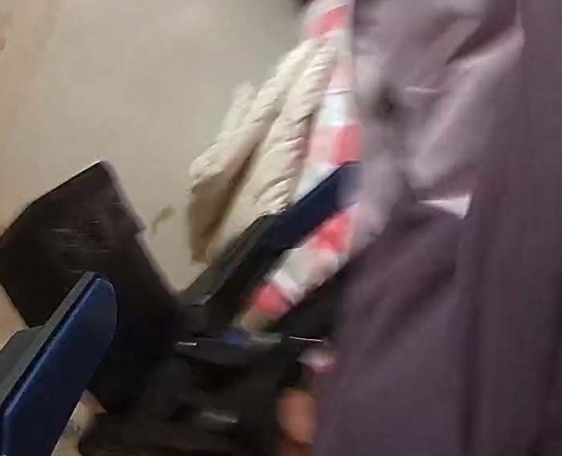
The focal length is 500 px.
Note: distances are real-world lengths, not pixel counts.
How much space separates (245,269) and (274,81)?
0.591 m

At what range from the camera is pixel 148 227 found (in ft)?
3.374

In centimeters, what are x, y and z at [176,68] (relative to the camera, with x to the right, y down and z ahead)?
(-23.7, -35.1, 105.2)

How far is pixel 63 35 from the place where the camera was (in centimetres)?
102.1

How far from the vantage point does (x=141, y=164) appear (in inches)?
40.64

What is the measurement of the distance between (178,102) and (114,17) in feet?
0.875

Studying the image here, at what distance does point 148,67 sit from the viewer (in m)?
1.045

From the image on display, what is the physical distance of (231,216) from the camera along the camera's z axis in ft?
2.356

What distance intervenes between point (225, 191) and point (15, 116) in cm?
61.7

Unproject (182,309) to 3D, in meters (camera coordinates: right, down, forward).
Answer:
(-0.041, 0.035, 0.206)

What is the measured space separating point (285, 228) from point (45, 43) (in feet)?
3.486

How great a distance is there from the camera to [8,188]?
99.0 centimetres

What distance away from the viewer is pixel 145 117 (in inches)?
40.88

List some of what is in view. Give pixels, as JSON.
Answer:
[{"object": "cream quilted garment", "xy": [259, 127]}]

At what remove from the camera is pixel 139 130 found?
103.6 cm
